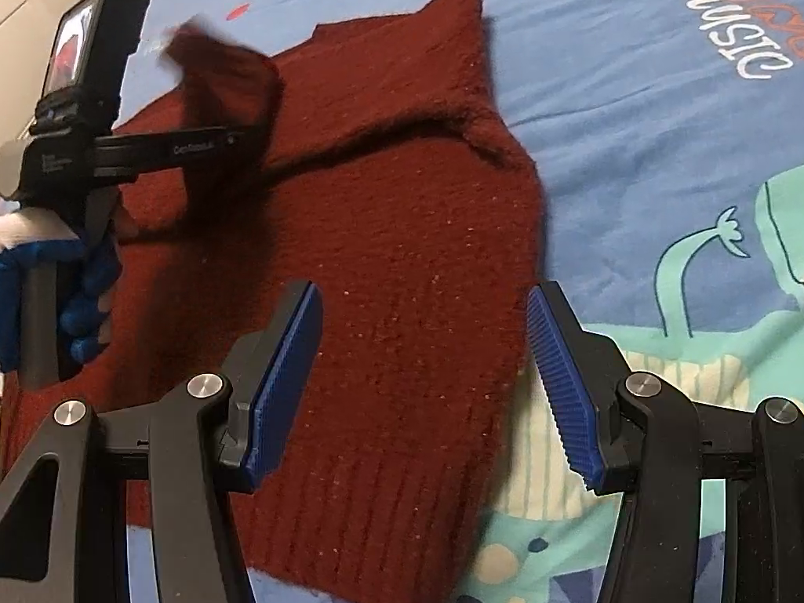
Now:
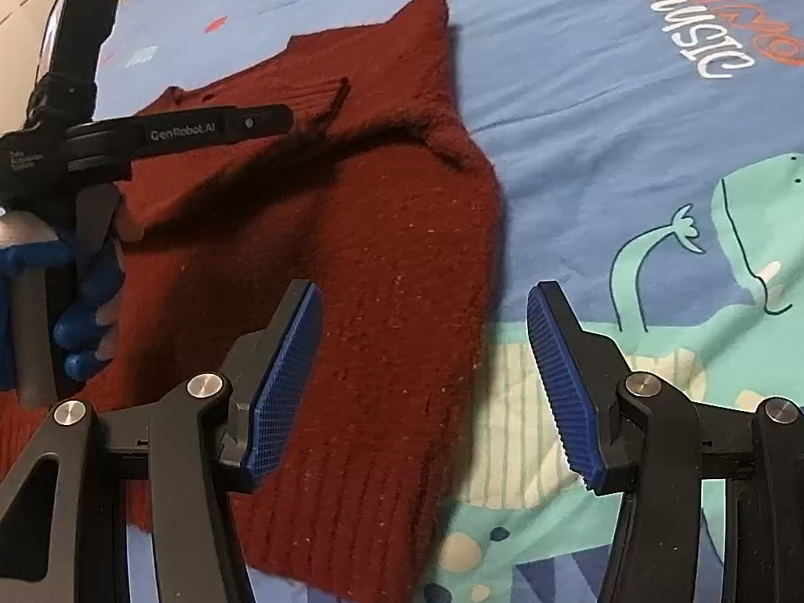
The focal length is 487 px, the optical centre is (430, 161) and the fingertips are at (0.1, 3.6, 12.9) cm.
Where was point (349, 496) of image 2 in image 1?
[380, 506]
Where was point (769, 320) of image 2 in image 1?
out of view
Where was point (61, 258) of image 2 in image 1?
[78, 254]
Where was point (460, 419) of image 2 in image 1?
[503, 427]
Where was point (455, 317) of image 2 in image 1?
[498, 320]
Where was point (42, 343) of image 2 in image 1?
[50, 329]
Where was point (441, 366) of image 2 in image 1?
[484, 371]
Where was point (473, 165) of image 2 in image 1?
[514, 161]
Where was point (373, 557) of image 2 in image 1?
[407, 570]
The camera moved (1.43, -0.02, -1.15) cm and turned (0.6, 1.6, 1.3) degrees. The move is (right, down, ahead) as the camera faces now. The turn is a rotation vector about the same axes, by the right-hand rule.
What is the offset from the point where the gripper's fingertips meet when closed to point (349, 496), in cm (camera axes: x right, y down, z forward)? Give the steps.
Same point in image 1: (380, 506)
Lens distortion: too large to triangulate
Estimated depth ~ 18.1 cm
Right of the camera ~ -3.7 cm
Down from the camera ~ 15.3 cm
Offset = (right, down, depth) - fingertips = (-3.7, 15.3, 18.1) - (0.1, 3.6, 12.9) = (-3.8, 11.7, 5.2) cm
Would closing now pinch that exact spot? no
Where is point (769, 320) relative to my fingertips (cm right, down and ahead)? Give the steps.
Same point in image 1: out of view, so can't triangulate
Estimated depth ~ 18.1 cm
Right of the camera ~ 16.1 cm
Down from the camera ~ 7.6 cm
Offset = (right, down, depth) - fingertips = (16.1, 7.6, 18.1) - (0.1, 3.6, 12.9) = (16.0, 4.0, 5.2) cm
Would closing now pinch that exact spot? no
